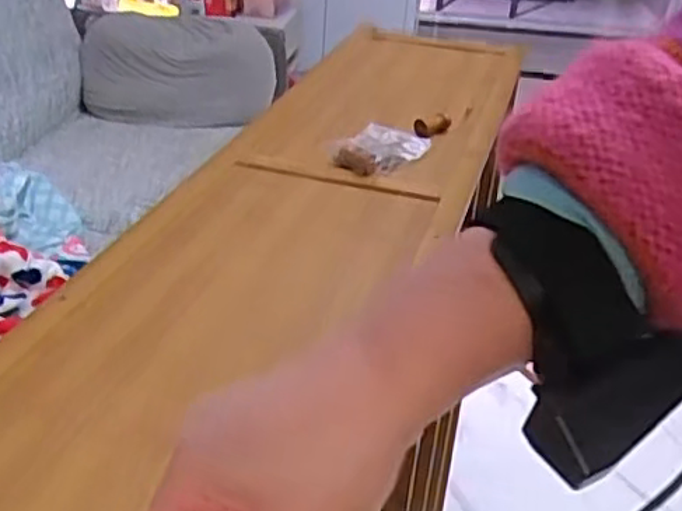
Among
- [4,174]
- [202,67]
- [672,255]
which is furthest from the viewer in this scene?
[202,67]

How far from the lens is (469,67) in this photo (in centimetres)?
97.5

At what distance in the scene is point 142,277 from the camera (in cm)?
52.3

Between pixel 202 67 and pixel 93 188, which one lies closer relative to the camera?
pixel 93 188

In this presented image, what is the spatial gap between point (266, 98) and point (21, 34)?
676mm

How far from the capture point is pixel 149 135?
1.922 meters

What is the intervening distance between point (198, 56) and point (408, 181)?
61.68 inches

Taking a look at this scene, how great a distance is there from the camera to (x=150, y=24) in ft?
6.832

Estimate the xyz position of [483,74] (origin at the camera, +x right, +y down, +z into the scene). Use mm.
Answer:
(169, -215, 955)

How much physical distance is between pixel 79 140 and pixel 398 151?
1.433 m

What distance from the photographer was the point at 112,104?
204.4 cm

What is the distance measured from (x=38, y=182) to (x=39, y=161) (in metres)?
0.135

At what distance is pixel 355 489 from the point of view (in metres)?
0.262

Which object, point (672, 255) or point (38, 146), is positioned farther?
point (38, 146)

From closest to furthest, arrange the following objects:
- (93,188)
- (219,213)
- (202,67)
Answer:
(219,213), (93,188), (202,67)

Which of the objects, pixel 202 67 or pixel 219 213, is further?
pixel 202 67

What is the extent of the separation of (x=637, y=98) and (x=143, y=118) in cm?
181.3

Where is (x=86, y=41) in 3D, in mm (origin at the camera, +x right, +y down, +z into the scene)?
(-667, -560, 2058)

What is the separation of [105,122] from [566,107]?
1919mm

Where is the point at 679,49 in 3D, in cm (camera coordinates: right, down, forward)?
(10.9, -6.6, 26.2)

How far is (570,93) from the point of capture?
0.263 meters

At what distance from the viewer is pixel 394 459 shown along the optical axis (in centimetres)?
26.2

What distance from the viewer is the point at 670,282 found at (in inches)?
9.67
